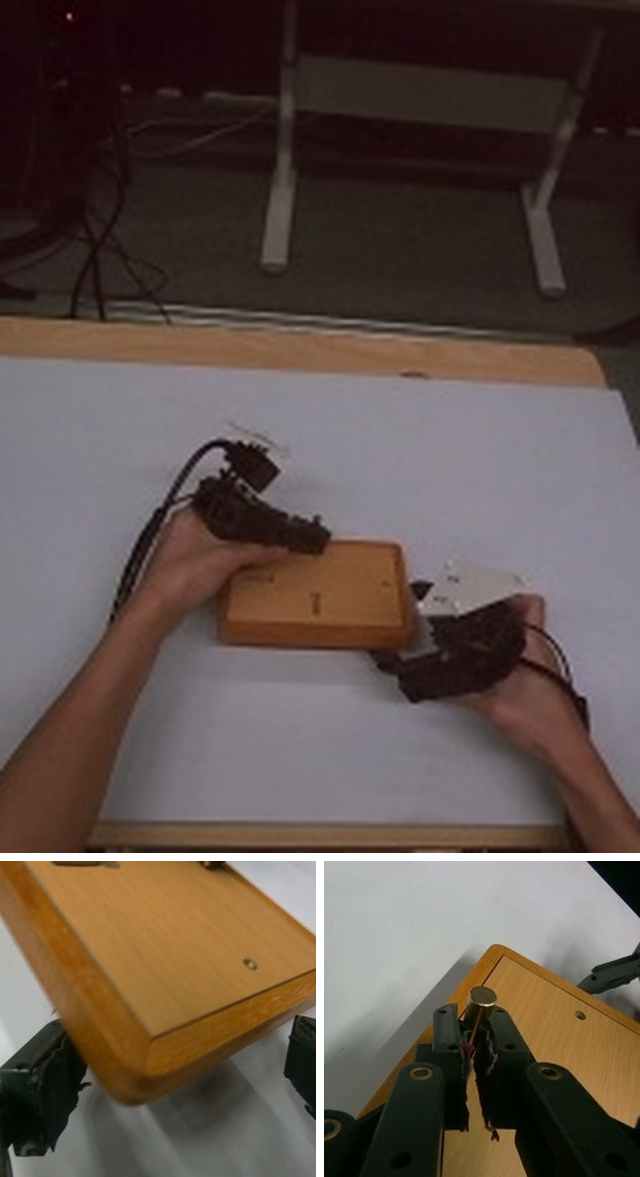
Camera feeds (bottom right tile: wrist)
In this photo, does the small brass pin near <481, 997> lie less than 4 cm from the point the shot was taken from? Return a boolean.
False

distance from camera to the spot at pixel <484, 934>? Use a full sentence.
Seen from the camera, the spot at pixel <484, 934> lies at a depth of 19.3 cm.

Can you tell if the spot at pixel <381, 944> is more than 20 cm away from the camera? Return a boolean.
False

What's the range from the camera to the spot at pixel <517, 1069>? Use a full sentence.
The spot at pixel <517, 1069> has a depth from the camera of 7.0 cm.

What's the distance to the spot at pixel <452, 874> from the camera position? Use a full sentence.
The estimated depth of the spot at pixel <452, 874> from the camera is 19.9 cm.

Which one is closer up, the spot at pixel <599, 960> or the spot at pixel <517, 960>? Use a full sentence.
The nearer to the camera, of the spot at pixel <599, 960> and the spot at pixel <517, 960>, is the spot at pixel <517, 960>.

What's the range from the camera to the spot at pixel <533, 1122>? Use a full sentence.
The z-distance from the camera to the spot at pixel <533, 1122> is 6.5 cm.

